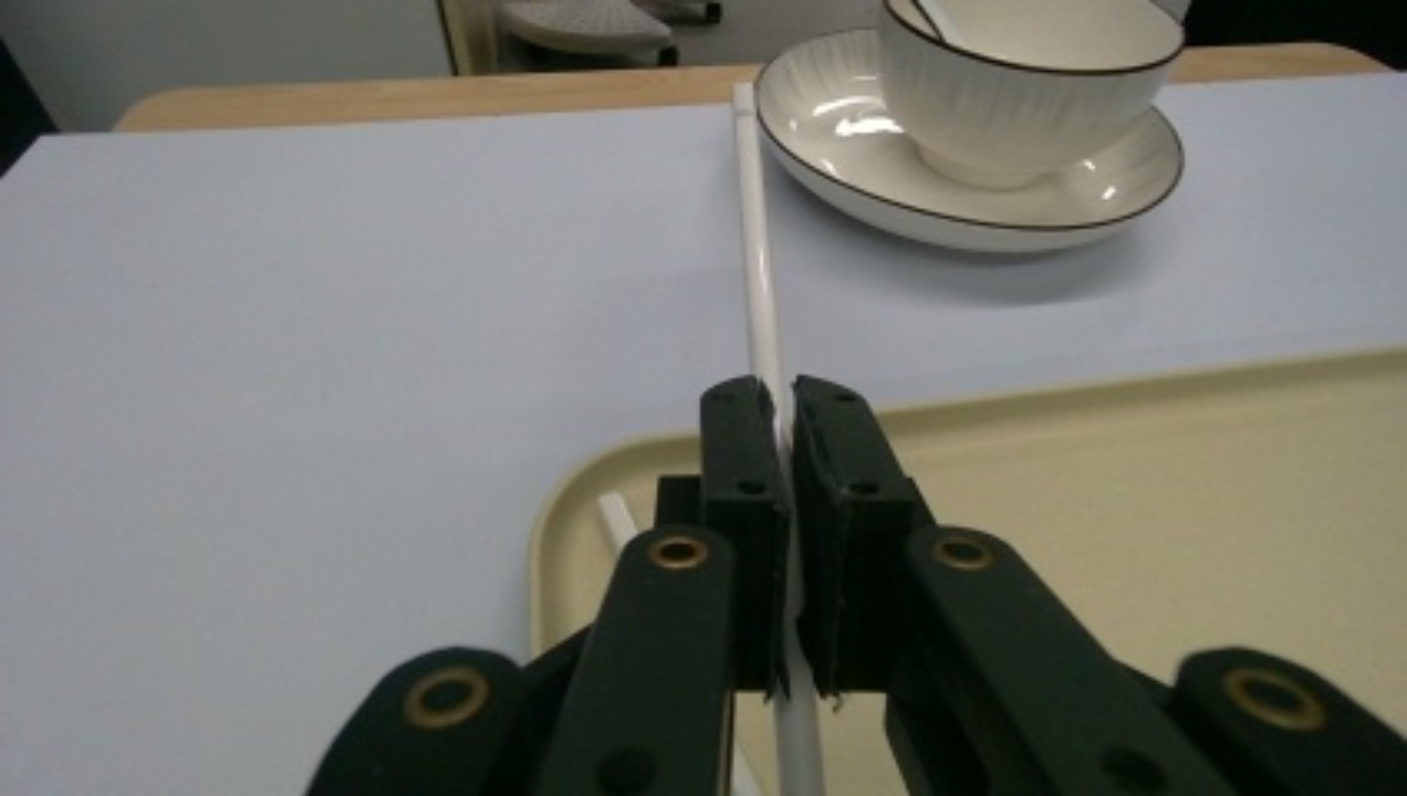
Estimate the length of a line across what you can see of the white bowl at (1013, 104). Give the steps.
Physical span ~ 9.3 cm
Edge pixels: (887, 94), (1153, 94)
Span in the image = 1153 - 887 = 266 px
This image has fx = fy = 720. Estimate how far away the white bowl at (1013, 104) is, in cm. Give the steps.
Distance from the camera = focal length * physical span / span in the image = 720 * 9.3 / 266 = 25.2 cm
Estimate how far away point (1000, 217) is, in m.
0.29
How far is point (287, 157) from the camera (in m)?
0.32
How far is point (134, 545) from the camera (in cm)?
18.6
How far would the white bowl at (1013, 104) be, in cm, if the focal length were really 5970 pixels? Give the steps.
Distance from the camera = focal length * physical span / span in the image = 5970 * 9.3 / 266 = 208.7 cm
